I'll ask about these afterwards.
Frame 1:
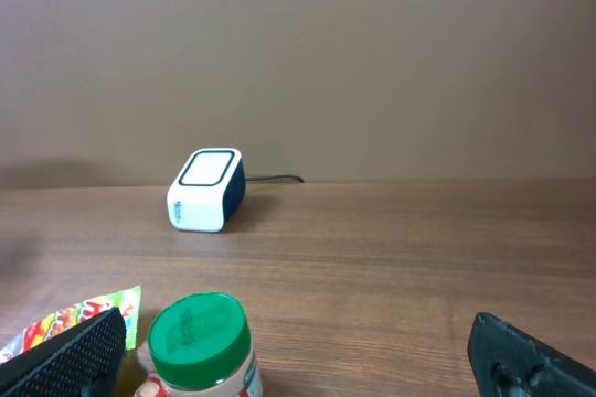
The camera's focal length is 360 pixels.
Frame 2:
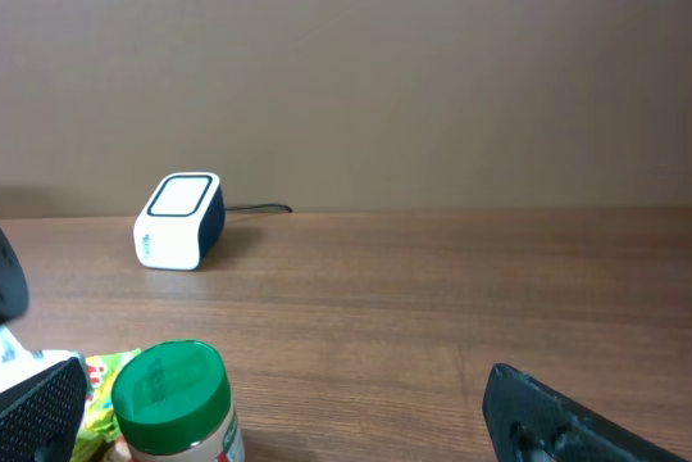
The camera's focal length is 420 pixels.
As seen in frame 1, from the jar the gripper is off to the right.
